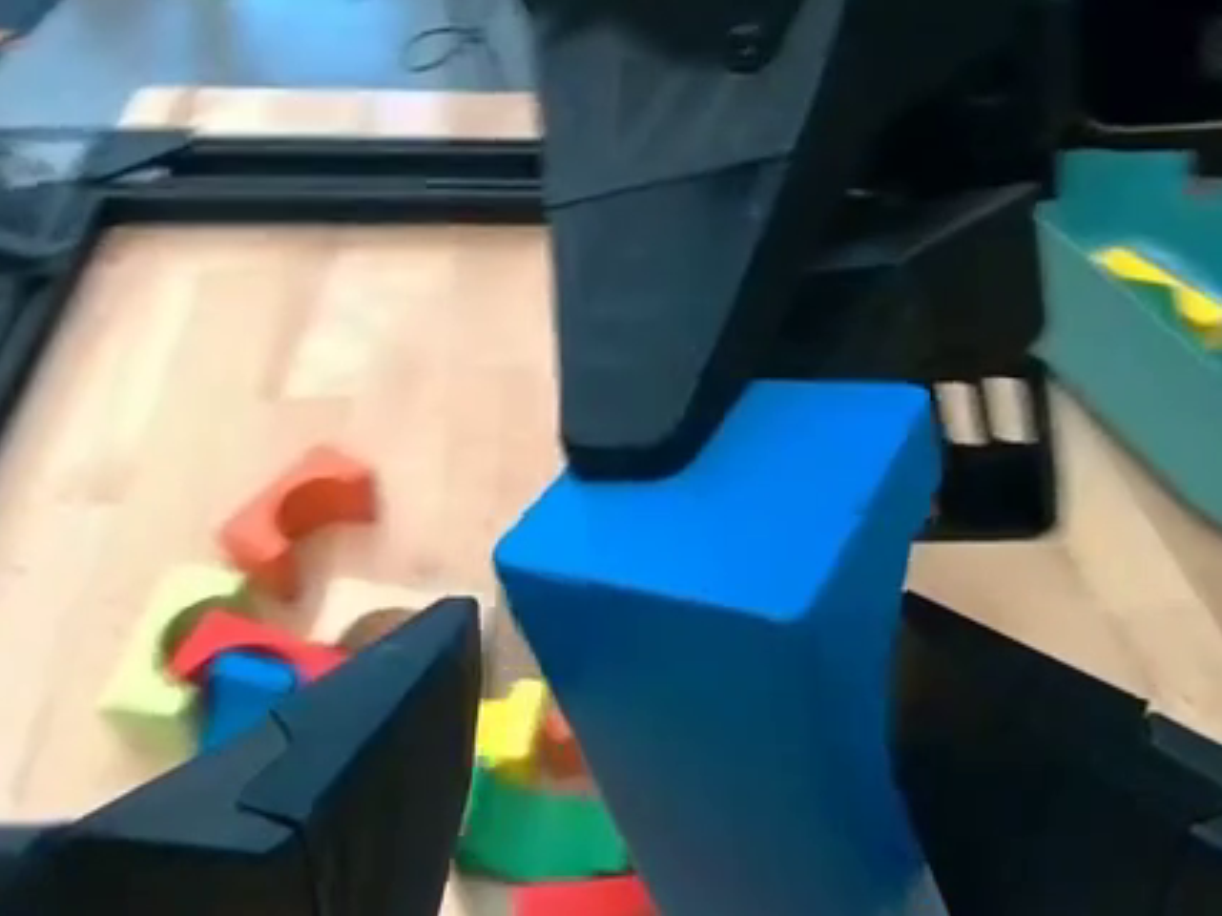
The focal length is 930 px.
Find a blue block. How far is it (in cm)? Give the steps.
Pixel: (253, 679)
Edges: (203, 723), (270, 656)
Apparent span = sqrt((270 - 203)**2 + (723 - 656)**2) = 95 px
Physical span ~ 3.4 cm
Distance = focal length * physical span / apparent span = 930 * 3.4 / 95 = 33.3 cm
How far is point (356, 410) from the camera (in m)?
0.46
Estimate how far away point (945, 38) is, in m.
0.11
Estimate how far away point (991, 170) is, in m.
0.14
